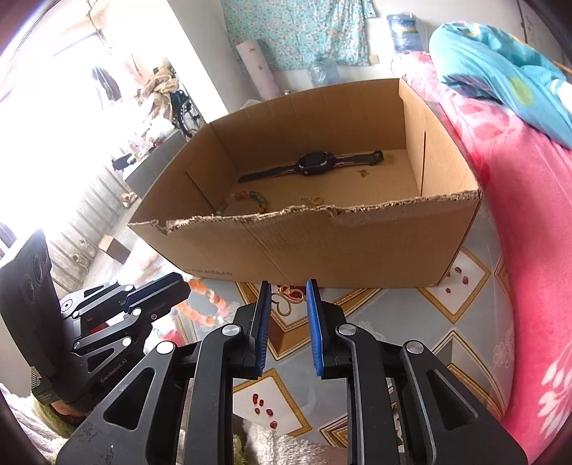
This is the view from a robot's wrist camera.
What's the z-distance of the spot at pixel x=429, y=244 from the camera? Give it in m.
0.116 m.

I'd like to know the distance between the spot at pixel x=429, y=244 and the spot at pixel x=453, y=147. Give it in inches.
2.5 in.

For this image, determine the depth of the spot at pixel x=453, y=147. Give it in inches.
4.0 in.

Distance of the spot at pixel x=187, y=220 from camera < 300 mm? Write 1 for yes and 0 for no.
1

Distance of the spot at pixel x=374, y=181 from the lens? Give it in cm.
25.8 cm.

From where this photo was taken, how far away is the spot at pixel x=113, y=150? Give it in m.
1.807 m.

